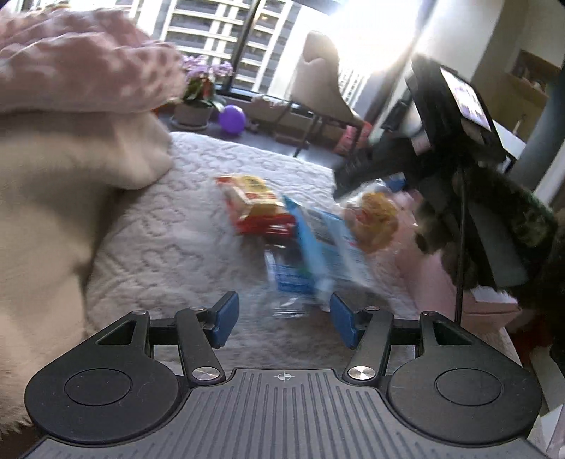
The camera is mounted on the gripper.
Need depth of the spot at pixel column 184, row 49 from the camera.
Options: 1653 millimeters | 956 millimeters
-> 1653 millimeters
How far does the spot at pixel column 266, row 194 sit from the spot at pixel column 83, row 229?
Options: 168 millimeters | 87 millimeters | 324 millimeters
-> 168 millimeters
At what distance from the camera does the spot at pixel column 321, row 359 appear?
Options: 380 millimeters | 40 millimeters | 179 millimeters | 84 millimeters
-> 179 millimeters
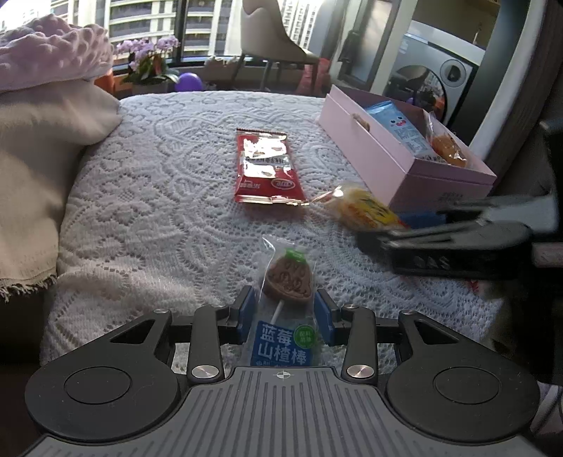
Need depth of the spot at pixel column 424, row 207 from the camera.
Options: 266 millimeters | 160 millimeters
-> 266 millimeters
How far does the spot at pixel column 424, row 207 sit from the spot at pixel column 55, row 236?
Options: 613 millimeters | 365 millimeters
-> 365 millimeters
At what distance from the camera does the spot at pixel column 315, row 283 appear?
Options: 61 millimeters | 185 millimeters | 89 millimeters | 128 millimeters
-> 185 millimeters
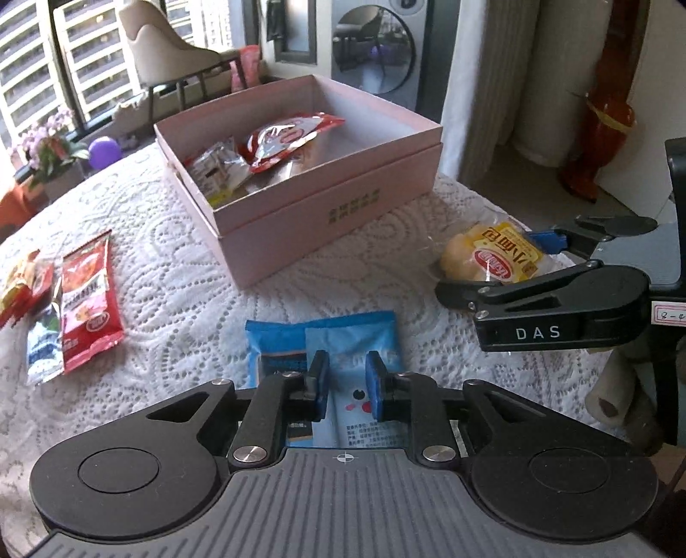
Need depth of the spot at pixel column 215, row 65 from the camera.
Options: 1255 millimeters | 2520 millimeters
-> 1255 millimeters
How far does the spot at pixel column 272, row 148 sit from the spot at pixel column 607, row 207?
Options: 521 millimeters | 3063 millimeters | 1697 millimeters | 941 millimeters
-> 1697 millimeters
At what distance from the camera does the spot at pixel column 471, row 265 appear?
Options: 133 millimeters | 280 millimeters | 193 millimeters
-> 193 millimeters
